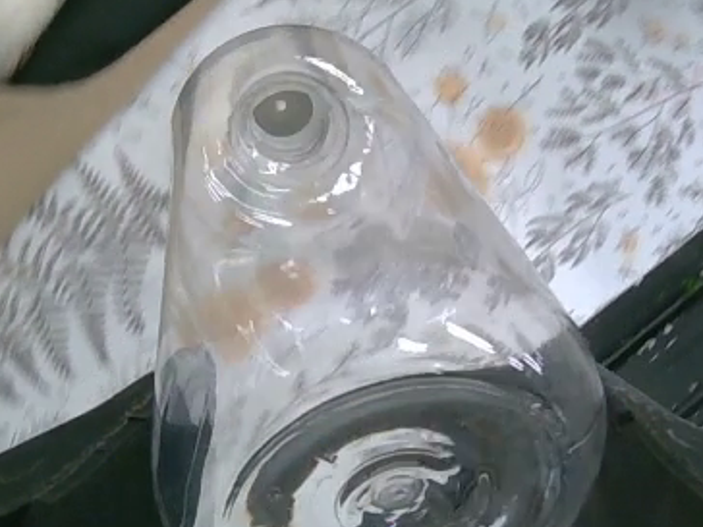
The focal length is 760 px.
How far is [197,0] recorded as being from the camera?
373mm

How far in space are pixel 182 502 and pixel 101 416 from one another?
0.056 feet

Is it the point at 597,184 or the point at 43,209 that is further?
the point at 597,184

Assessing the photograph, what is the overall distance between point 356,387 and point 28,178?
0.918 ft

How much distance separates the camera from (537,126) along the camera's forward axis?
42.4 centimetres

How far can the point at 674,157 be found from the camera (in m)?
0.44

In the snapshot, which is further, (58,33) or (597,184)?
(597,184)

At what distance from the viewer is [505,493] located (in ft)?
0.39

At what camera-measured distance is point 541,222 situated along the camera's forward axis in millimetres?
419

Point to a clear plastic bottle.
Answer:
(338, 360)

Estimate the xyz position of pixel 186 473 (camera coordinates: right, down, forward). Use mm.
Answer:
(-24, 31, 111)

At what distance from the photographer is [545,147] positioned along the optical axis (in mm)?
424

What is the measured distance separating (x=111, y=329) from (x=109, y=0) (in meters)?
0.16

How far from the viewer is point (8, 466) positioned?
0.09 metres

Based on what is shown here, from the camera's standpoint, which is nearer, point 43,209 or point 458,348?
point 458,348

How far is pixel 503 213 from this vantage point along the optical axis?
0.42 metres

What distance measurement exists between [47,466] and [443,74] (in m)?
0.36

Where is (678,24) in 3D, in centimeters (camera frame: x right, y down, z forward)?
(19.9, -14.6, 44.5)
